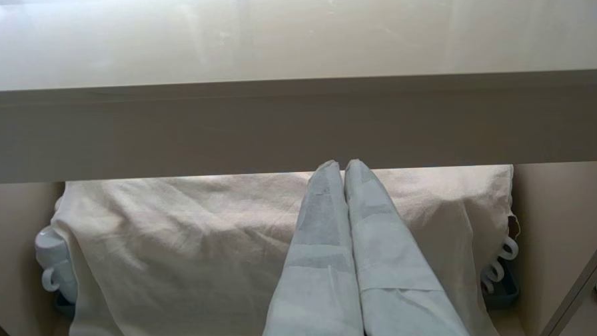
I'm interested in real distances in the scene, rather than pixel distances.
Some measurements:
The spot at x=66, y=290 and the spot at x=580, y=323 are 846 millimeters apart.
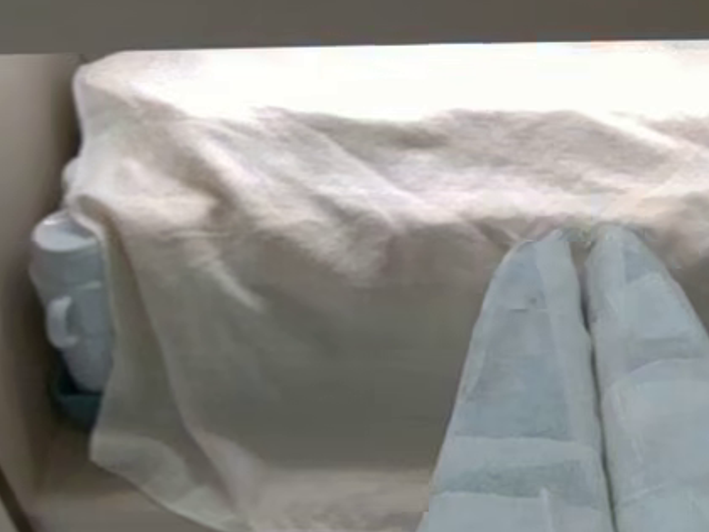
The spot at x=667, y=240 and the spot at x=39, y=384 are 487 millimeters apart.
